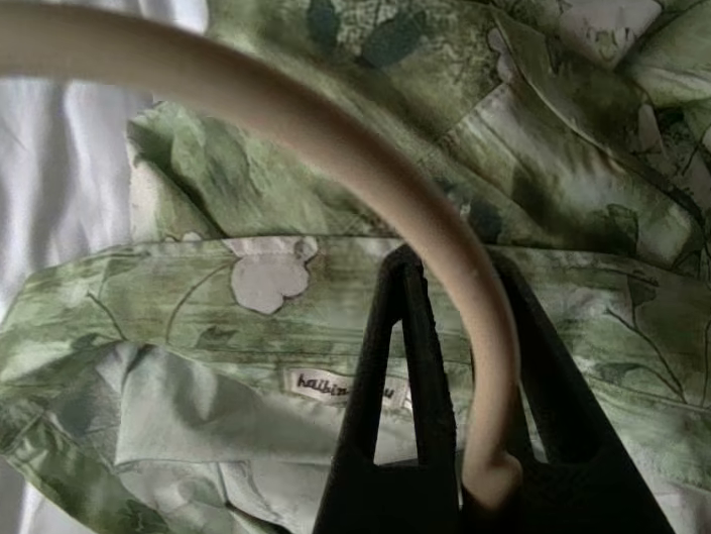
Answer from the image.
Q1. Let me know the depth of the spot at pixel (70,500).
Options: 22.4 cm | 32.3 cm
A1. 32.3 cm

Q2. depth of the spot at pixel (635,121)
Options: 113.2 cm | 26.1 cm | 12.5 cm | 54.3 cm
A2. 26.1 cm

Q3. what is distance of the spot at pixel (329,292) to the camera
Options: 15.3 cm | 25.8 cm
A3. 25.8 cm

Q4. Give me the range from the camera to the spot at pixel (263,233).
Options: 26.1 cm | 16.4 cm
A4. 26.1 cm

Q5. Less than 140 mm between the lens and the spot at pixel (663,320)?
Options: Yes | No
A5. No

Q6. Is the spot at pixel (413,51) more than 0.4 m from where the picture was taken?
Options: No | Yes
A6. No

